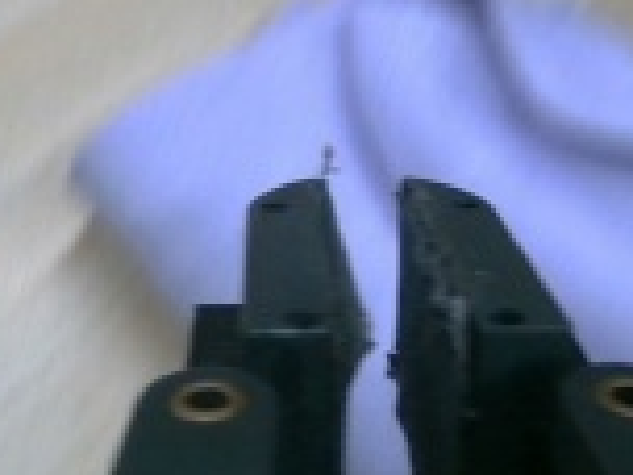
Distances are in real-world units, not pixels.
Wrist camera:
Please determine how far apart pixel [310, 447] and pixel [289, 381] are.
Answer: I'd say 0.6 cm.
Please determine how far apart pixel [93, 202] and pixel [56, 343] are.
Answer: I'd say 2.6 cm.
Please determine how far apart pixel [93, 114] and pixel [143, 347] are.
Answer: I'd say 4.8 cm.
